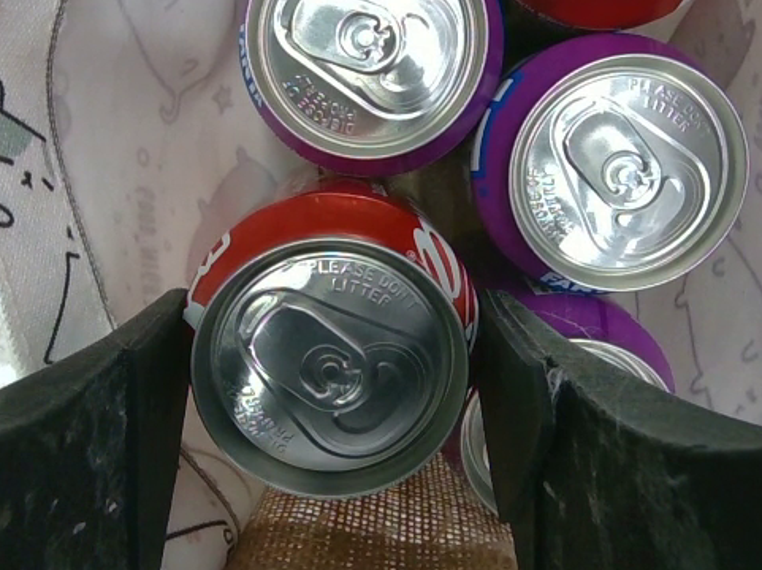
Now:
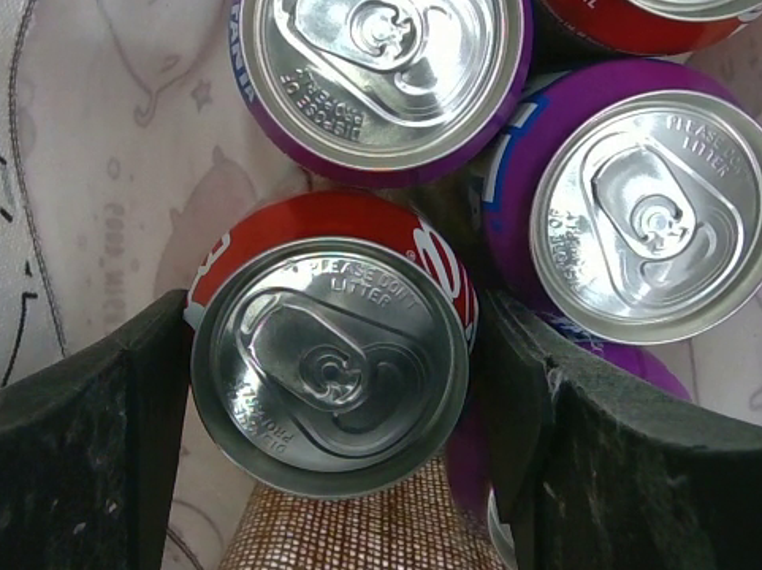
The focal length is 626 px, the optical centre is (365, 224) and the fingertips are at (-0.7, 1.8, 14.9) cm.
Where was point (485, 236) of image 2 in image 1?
[475, 203]
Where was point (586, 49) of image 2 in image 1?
[555, 32]
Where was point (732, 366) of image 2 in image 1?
[723, 321]
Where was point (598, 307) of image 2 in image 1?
[580, 260]
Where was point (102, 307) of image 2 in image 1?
[139, 278]
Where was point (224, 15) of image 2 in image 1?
[235, 24]
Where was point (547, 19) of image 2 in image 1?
[512, 6]
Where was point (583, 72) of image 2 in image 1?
[550, 48]
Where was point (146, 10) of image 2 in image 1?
[164, 15]
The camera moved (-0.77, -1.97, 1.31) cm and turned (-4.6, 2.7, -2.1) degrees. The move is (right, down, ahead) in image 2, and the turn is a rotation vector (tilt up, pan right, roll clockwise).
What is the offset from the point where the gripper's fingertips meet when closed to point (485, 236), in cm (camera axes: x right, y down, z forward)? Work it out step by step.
Same point in image 1: (475, 203)
Lens distortion: small
With the camera's turn undone = (475, 203) rotated by (4.6, -2.7, 2.1) degrees = (447, 156)
Parallax in y = 156 - 236 = -80 px
Pixels from centre = 156 - 224 = -68 px
Depth = (focal length * move down - pixels from centre * move ahead) / parallax = (626 * (-1.97) - (-68) * 1.31) / (-80) = (-1233.22 - (-89.08)) / (-80) = -1144.14 / (-80) = 14.3 cm
Right of the camera = (x - centre x) * depth / focal length = (485 - 365) * 14.3 / 626 = 2.7 cm
Down from the camera = (y - centre y) * depth / focal length = (236 - 224) * 14.3 / 626 = 0.3 cm
From the fingertips = (right, down, depth) - fingertips = (2.7, 0.3, 14.3) - (-0.7, 1.8, 14.9) = (3.4, -1.5, -0.6) cm
If I closed now, would that point be between the fingertips? maybe
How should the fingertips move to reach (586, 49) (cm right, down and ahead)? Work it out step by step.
Same point in image 1: (555, 32)
Lens distortion: small
With the camera's turn undone = (555, 32) rotated by (4.6, -2.7, 2.1) degrees = (536, -15)
Parallax in y = -15 - 49 = -64 px
Pixels from centre = -15 - 224 = -239 px
Depth = (focal length * move down - pixels from centre * move ahead) / parallax = (626 * (-1.97) - (-239) * 1.31) / (-64) = (-1233.22 - (-313.09)) / (-64) = -920.13 / (-64) = 14.4 cm
Right of the camera = (x - centre x) * depth / focal length = (586 - 365) * 14.4 / 626 = 5.1 cm
Down from the camera = (y - centre y) * depth / focal length = (49 - 224) * 14.4 / 626 = -4.0 cm
From the fingertips = (right, down, depth) - fingertips = (5.1, -4.0, 14.4) - (-0.7, 1.8, 14.9) = (5.8, -5.8, -0.5) cm
If I closed now, would that point be between the fingertips? no
